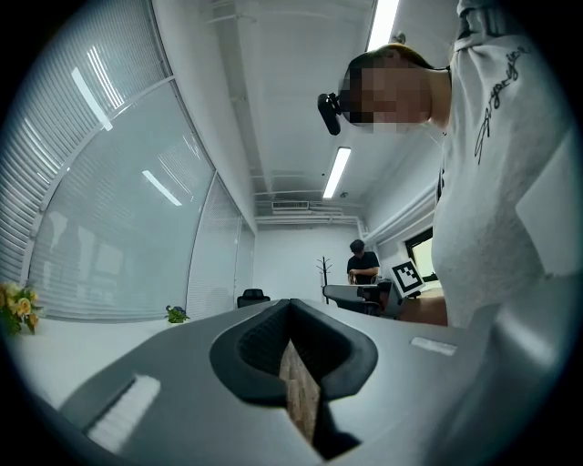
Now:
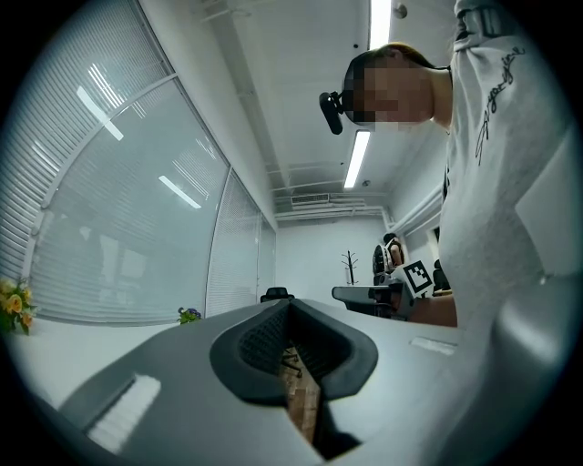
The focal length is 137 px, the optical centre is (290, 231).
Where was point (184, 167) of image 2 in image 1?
[172, 171]
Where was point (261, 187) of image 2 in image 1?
[244, 190]
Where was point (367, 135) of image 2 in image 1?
[348, 151]
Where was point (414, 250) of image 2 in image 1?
[385, 259]
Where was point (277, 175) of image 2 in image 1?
[260, 180]
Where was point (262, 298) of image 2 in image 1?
[239, 299]
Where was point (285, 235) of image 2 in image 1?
[264, 238]
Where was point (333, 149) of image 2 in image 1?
[316, 160]
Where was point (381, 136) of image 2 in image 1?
[361, 153]
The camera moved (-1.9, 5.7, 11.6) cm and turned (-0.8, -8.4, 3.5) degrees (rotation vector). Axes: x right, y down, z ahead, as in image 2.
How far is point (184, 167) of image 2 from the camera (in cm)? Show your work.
In image 1: (172, 171)
Lens distortion: too large to triangulate
Depth by eye: about 78.5 cm
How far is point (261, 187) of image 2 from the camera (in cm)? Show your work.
In image 1: (244, 190)
Lens distortion: small
With the camera's turn undone = (244, 190) rotated by (0.8, 8.4, -3.5) degrees = (263, 192)
Shift in y = 192 - 187 = 5 px, too small to triangulate
Depth by eye: about 244.6 cm
